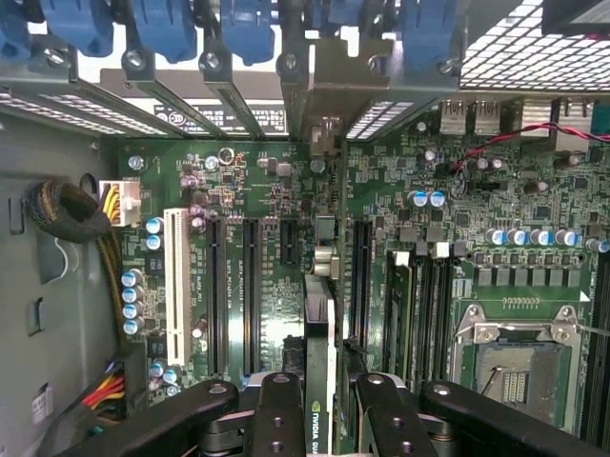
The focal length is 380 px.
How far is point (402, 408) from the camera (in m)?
0.090
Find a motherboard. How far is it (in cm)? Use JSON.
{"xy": [456, 264], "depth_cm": 20.2}
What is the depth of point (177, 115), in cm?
14.9
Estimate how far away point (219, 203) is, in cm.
20.9
